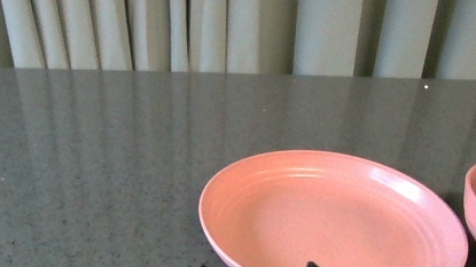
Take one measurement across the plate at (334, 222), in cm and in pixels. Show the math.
True span ≈ 18.8 cm
Opposite edges: (198, 214), (467, 247)
Span in pixels = sqrt((467 - 198)^2 + (247 - 214)^2) = 271 px
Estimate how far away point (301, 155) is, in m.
0.432
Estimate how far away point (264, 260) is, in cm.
33.1
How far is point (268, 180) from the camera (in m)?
0.416
